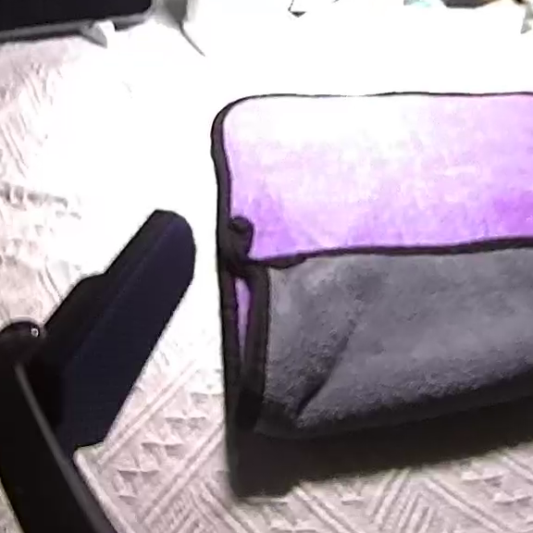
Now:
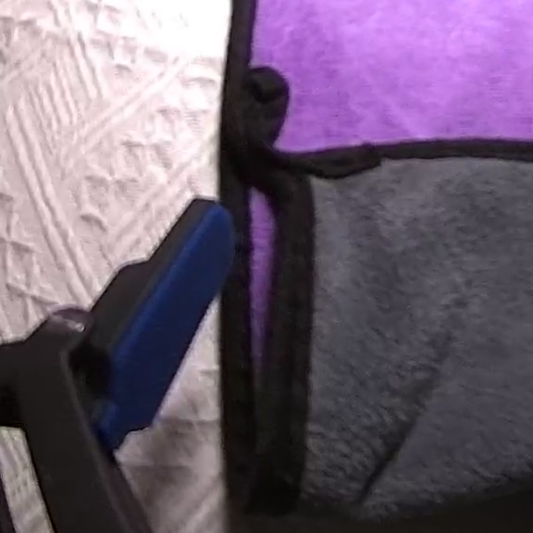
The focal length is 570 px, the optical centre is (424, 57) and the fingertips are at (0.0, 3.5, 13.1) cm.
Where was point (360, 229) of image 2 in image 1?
[294, 288]
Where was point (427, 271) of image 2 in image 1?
[329, 303]
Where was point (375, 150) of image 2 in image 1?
[303, 254]
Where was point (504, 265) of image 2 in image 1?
[379, 306]
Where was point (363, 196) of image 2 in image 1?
[296, 274]
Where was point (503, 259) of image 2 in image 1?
[379, 303]
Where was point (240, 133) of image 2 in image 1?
[228, 249]
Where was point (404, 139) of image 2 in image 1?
[320, 249]
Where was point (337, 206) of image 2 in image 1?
[282, 280]
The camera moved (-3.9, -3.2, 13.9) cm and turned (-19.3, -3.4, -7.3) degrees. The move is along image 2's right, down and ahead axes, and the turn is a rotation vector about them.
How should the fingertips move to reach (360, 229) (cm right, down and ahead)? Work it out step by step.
In image 1: (294, 288)
Lens distortion: too large to triangulate
Depth by eye ≈ 14.6 cm
Right of the camera ≈ -1.7 cm
Down from the camera ≈ 4.6 cm
Offset = (right, down, depth) − fingertips = (-1.7, 4.6, 14.6) − (0.0, 3.5, 13.1) = (-1.7, 1.1, 1.5) cm
Is that point where the fingertips would close? maybe
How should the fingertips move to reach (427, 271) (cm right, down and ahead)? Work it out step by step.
In image 1: (329, 303)
Lens distortion: too large to triangulate
Depth by eye ≈ 14.0 cm
Right of the camera ≈ 0.1 cm
Down from the camera ≈ 5.5 cm
Offset = (right, down, depth) − fingertips = (0.1, 5.5, 14.0) − (0.0, 3.5, 13.1) = (0.1, 2.0, 0.9) cm
Is that point where the fingertips would close? no
